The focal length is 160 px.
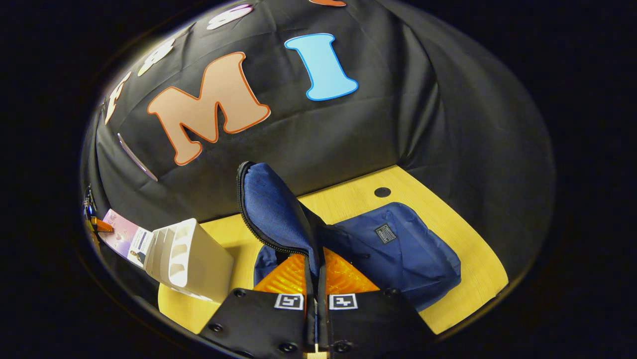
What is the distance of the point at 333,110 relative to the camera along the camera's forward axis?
40.0cm

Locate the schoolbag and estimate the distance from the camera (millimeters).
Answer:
(398, 254), 247 millimeters

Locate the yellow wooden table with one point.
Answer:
(463,259)

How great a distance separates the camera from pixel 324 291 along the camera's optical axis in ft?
0.238

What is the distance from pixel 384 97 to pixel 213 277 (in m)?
0.726

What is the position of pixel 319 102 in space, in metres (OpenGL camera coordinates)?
(0.001, 0.251, -0.380)

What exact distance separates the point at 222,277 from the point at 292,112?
1.714ft

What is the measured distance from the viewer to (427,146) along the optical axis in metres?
0.492

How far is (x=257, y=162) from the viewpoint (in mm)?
444

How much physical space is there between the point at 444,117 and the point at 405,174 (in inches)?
11.92

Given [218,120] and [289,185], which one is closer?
[218,120]

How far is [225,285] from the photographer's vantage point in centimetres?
26.4

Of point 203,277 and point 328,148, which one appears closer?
point 203,277

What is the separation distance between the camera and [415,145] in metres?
0.498

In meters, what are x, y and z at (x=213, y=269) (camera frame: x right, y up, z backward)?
(-0.250, -0.229, -0.262)

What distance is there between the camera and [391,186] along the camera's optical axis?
1.565 ft

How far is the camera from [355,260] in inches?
10.19

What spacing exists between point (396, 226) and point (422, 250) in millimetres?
88

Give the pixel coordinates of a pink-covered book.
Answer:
[124,237]

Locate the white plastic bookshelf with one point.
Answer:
[191,259]

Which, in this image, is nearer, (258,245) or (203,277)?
(203,277)
